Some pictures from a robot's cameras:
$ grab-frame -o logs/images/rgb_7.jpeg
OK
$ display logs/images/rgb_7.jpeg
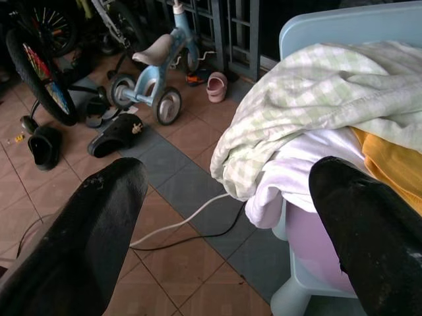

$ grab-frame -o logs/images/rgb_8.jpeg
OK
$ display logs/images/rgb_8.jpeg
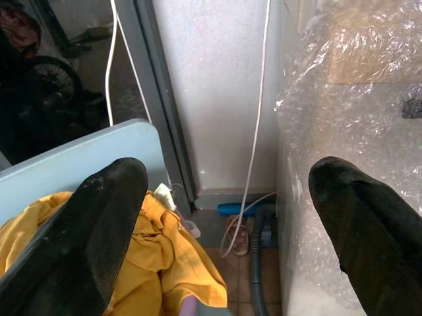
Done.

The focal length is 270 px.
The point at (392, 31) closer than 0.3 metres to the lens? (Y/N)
Y
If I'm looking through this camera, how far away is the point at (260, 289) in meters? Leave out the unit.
0.845
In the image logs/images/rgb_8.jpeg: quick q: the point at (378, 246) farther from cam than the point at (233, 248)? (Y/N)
N
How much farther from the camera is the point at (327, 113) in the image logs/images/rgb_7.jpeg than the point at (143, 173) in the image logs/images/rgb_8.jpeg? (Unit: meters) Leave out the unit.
0.167
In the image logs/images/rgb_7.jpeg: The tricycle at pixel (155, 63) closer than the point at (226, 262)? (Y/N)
N
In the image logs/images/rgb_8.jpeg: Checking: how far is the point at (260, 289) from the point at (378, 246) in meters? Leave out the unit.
0.884
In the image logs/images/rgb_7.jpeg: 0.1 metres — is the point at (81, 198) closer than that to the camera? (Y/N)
Y
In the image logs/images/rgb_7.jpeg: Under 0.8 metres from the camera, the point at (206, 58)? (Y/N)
N
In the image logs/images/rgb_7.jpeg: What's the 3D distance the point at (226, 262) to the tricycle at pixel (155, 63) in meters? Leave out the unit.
0.841
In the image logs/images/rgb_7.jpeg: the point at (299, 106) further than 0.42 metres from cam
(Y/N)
N
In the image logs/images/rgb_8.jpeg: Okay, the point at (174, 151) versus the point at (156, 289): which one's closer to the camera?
point at (156, 289)
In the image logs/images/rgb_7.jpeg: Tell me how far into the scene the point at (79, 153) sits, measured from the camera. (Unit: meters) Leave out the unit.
1.171
